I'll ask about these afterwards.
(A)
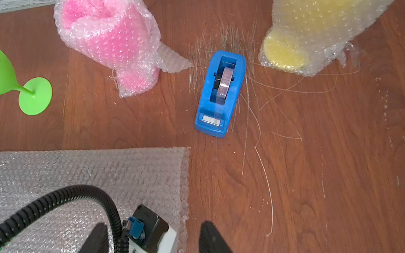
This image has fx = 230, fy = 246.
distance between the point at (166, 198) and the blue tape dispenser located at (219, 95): 0.17 m.
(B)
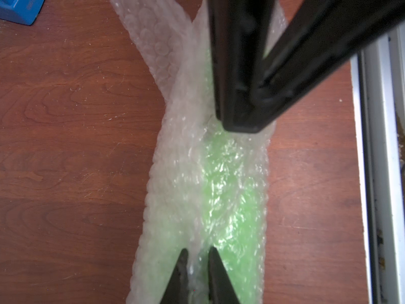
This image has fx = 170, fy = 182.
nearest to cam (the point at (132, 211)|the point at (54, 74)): The point at (132, 211).
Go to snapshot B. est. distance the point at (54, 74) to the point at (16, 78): 0.07 m.
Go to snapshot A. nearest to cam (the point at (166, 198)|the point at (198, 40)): The point at (166, 198).
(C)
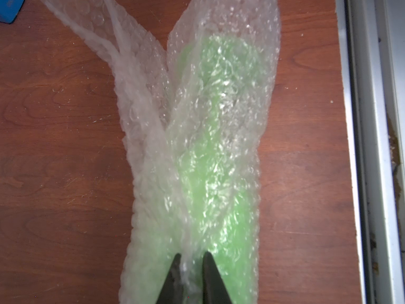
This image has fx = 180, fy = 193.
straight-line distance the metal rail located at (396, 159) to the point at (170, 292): 0.22 m.
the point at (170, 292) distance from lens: 0.07 m.
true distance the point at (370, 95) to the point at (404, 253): 0.13 m.
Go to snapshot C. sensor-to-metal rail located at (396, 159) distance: 0.17 m.
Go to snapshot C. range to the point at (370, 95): 0.18 m.
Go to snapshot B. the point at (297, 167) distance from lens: 0.17 m.
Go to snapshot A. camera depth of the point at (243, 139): 0.38 m.
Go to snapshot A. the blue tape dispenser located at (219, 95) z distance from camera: 0.34 m.
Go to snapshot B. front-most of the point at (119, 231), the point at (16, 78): The point at (119, 231).
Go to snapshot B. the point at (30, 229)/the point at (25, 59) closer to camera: The point at (30, 229).
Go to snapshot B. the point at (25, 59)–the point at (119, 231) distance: 0.27 m.
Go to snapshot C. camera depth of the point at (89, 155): 0.19 m.
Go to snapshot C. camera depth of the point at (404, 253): 0.16 m.
